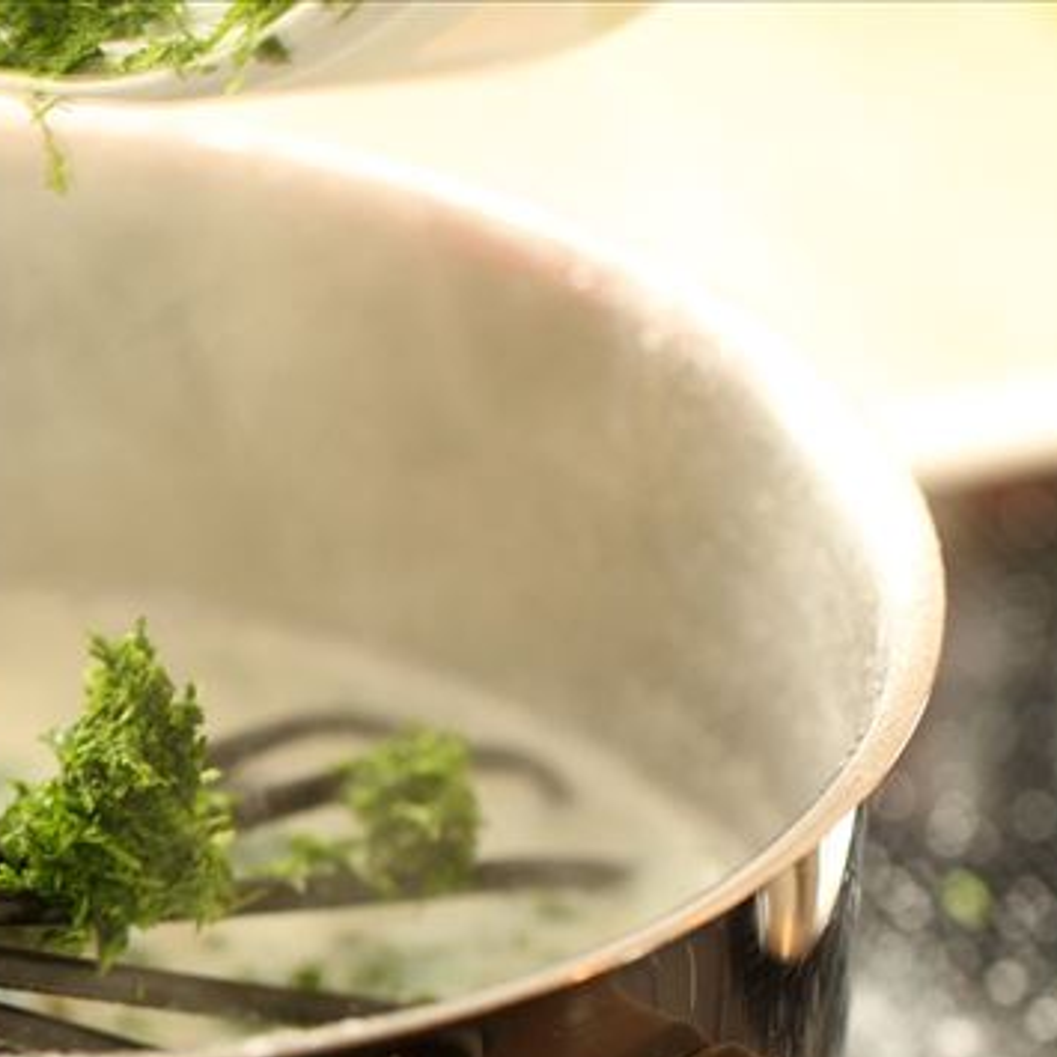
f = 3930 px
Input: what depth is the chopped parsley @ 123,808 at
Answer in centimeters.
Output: 44.5cm
